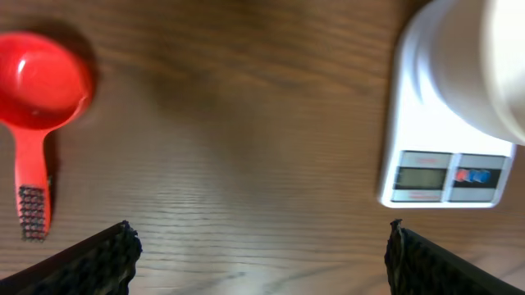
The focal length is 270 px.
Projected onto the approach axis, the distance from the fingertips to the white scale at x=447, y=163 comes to 171 mm.
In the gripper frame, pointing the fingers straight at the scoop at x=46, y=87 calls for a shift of 165 mm to the left and 26 mm up.
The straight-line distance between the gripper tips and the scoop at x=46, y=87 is 210 mm.
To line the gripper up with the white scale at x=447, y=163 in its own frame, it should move 192 mm to the right and 64 mm down.
